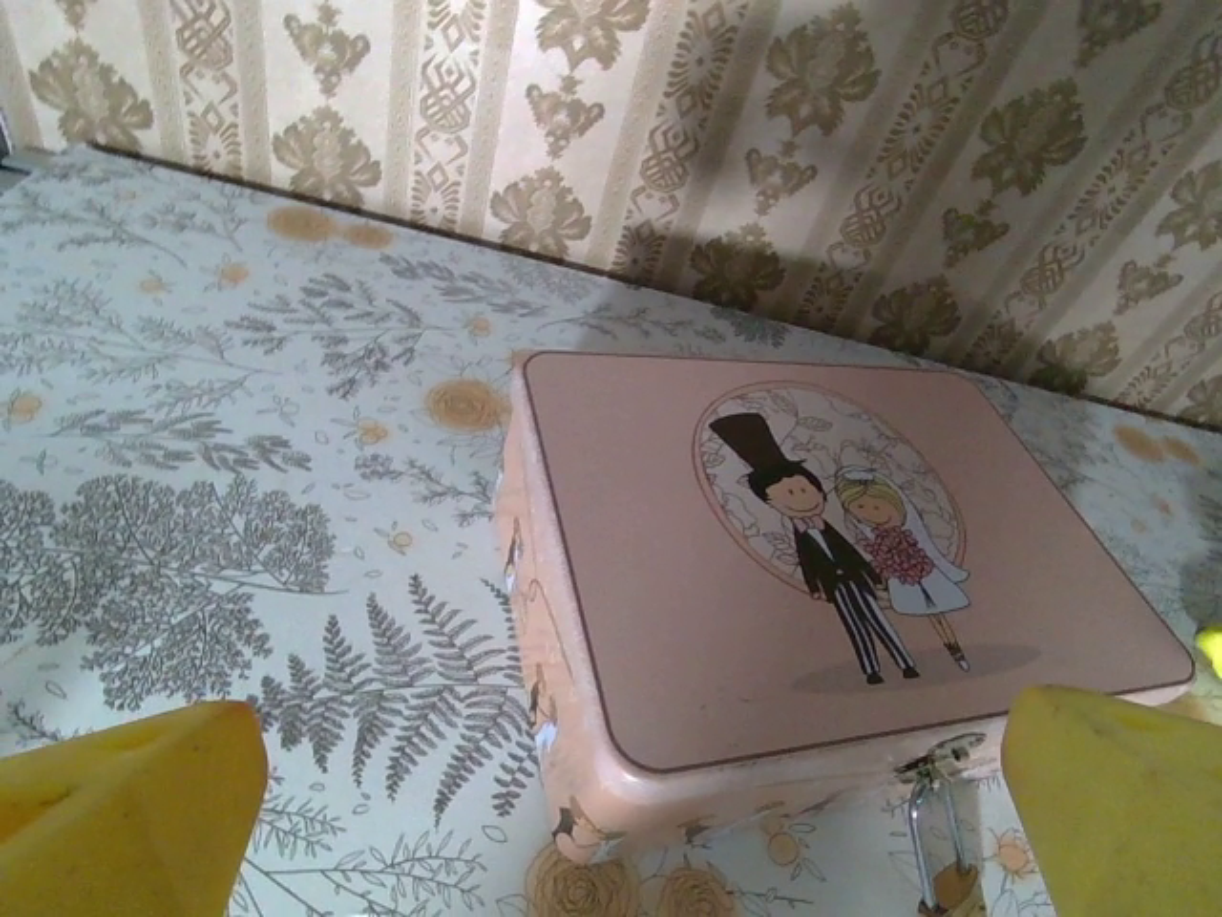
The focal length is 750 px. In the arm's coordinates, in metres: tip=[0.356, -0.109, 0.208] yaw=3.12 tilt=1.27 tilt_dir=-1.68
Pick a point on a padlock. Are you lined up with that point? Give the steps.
Padlock: pixel (938, 843)
Where the gripper would land if it went straight down: below the image
Error right in the image ≈ 0.180 m
Error up in the image ≈ 0.062 m
Image right, in the arm's axes = (cos(yaw), sin(yaw)) = (cos(3.12), sin(3.12)) = (-1.000, 0.022)
Image up, in the arm's axes = (-sin(yaw), cos(yaw)) = (-0.022, -1.000)
Move = error right × image right + error up × image up = 0.180 × (-1.000, 0.022) + 0.062 × (-0.022, -1.000) = (-0.181, -0.058) m
Target = tip + move = (0.356, -0.109) + (-0.181, -0.058) = (0.175, -0.167) m
Length of the move = √((-0.181)² + (-0.058)²) = 0.190 m
Lined up (within 0.02 m)? 0.190 ≥ 0.02, so no
